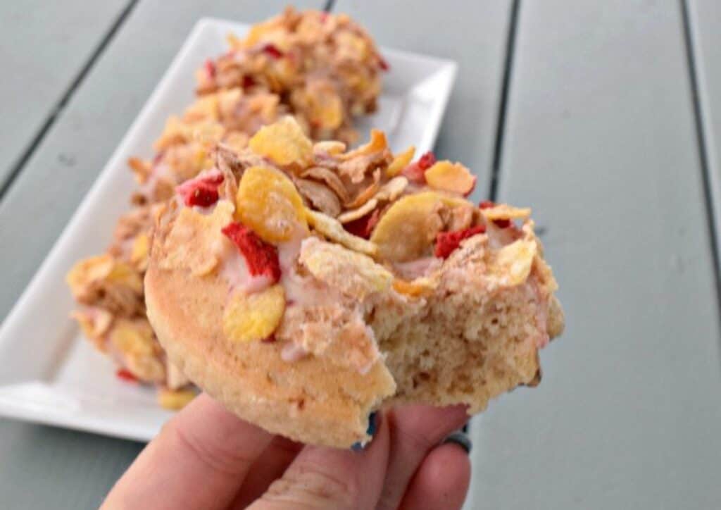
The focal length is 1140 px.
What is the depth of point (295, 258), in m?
0.213
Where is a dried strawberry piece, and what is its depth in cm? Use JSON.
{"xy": [254, 251], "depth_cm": 21.1}
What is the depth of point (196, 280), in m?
0.218
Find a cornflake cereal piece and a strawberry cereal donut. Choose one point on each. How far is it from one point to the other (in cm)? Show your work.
Cornflake cereal piece: at (343, 268), depth ≈ 20.7 cm
Strawberry cereal donut: at (343, 284), depth ≈ 20.7 cm
Difference across the image ≈ 0.3 cm
Depth difference = 20.7 − 20.7 = 0.0 cm
Straight-line distance = √(difference across the image² + depth difference²) = √(0.3² + 0.0²) = 0.3 cm
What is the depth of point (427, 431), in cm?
27.9
